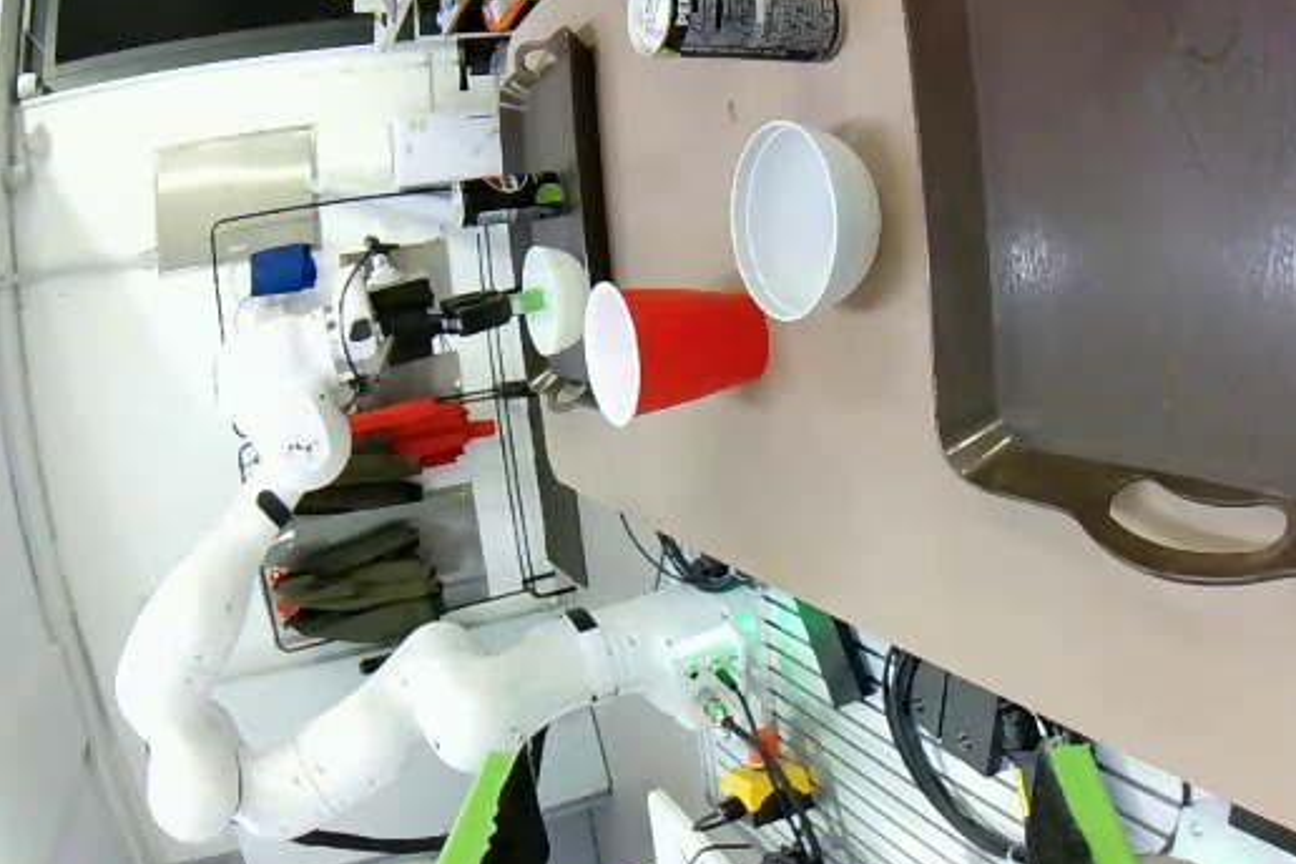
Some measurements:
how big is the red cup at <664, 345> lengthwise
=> about 12.8 cm
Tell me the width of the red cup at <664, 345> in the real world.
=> about 7.7 cm
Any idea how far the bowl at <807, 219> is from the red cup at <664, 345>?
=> about 12.0 cm
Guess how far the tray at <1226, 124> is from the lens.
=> about 28.9 cm
